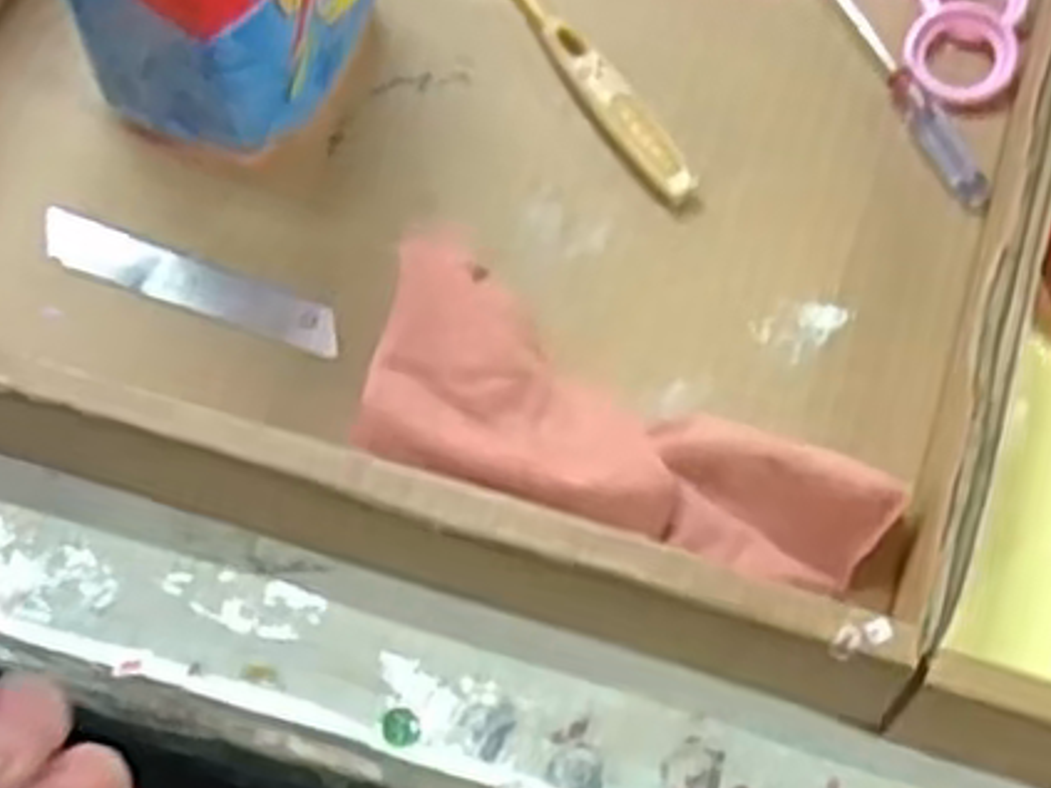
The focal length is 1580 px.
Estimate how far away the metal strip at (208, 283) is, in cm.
48.5
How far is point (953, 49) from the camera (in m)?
0.53
